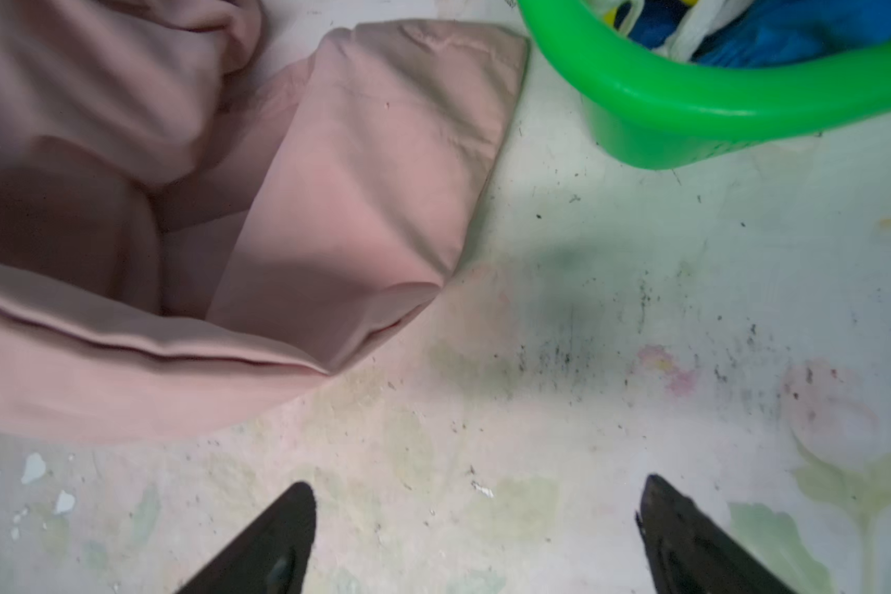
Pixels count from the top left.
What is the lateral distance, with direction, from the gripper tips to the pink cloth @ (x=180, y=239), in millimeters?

182 mm left.

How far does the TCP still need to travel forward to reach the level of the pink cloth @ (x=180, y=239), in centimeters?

15.4 cm.

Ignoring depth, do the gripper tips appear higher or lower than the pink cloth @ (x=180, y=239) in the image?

Lower.

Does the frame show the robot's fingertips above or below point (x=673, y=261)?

Below.

